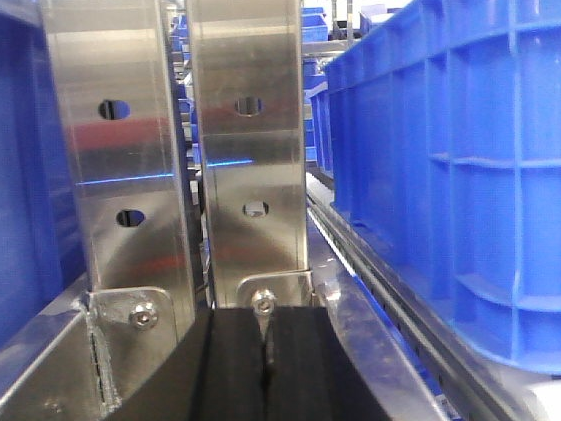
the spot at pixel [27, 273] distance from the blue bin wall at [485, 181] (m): 0.24
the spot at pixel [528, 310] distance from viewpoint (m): 0.21
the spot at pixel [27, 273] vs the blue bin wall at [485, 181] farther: spot at pixel [27, 273]
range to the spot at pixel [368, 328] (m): 0.21
